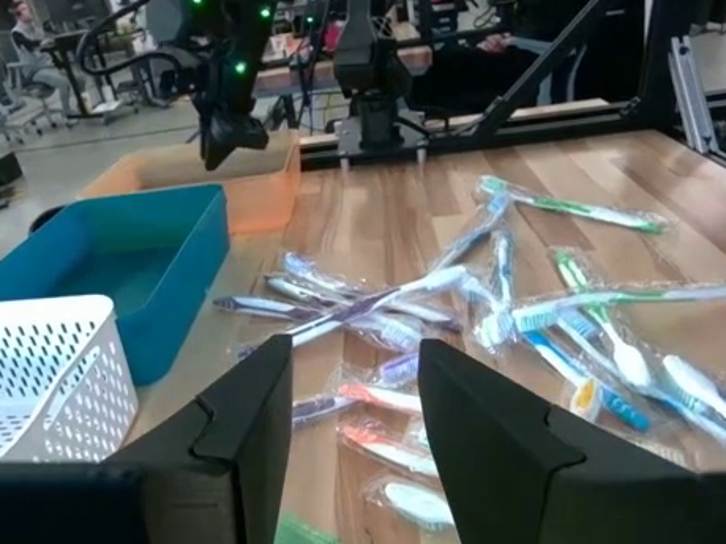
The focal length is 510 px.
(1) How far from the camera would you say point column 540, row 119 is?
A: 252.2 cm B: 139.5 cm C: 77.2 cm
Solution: C
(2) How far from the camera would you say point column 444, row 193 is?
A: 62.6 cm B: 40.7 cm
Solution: A
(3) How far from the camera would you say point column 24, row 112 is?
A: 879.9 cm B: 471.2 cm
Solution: B
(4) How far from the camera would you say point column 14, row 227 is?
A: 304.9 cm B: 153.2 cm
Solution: A
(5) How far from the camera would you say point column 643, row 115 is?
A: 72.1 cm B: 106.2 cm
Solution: A
